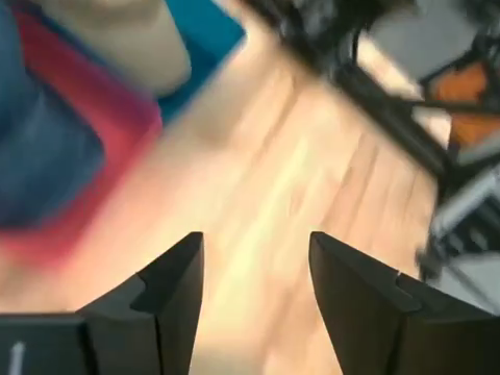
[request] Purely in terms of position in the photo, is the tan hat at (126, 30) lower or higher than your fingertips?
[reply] The tan hat at (126, 30) is higher in the photo.
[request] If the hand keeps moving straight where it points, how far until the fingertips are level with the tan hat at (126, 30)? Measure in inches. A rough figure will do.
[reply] Around 10 inches forward.
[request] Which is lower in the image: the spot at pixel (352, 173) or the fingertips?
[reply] The fingertips are lower in the image.
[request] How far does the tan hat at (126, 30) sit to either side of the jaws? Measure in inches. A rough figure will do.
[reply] About 4 inches left.
